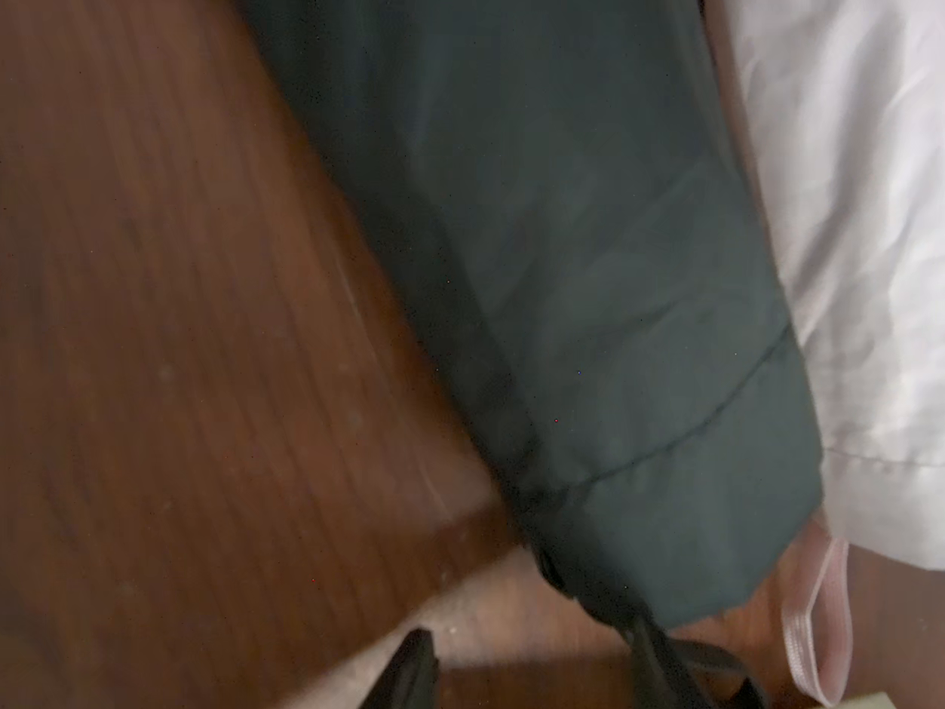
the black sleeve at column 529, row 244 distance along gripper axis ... 0.3 in
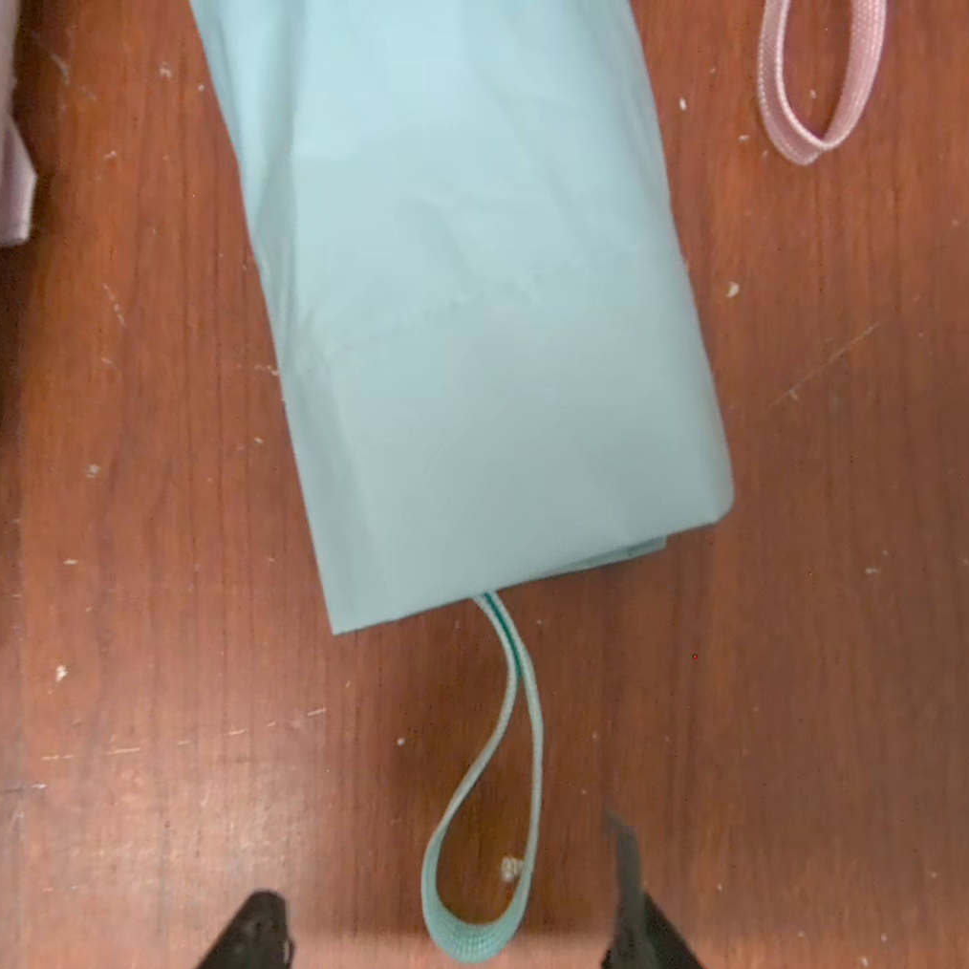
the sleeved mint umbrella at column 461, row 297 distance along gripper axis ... 1.8 in
